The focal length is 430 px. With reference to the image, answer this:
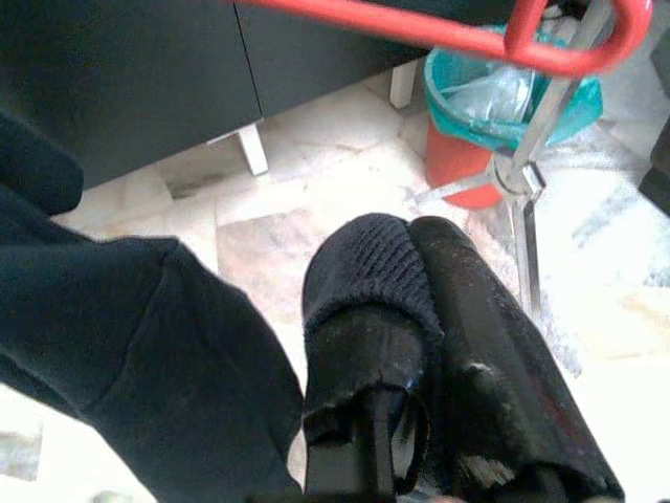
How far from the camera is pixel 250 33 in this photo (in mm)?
596

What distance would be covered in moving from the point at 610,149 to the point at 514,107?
376mm

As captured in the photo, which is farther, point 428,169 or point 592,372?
point 428,169

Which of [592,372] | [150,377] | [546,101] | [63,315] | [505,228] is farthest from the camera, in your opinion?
[505,228]

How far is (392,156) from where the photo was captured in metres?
0.937

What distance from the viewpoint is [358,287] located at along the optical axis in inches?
2.42

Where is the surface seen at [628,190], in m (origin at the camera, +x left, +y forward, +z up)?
(-0.616, 0.881, 0.122)

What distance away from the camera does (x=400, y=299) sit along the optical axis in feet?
0.196

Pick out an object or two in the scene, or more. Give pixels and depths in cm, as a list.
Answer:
- black knitted cuff [361, 267]: 6.5 cm

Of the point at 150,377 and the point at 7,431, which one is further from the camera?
the point at 7,431

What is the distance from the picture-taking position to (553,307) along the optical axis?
0.763 metres

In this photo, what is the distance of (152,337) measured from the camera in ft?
0.403

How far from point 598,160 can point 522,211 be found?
539 mm

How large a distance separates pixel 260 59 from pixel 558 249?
648 millimetres

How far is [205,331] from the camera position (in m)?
0.144

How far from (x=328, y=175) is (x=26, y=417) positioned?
0.706 meters

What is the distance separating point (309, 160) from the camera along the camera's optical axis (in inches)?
37.02

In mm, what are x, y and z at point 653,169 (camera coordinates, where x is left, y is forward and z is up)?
(-612, 807, 152)
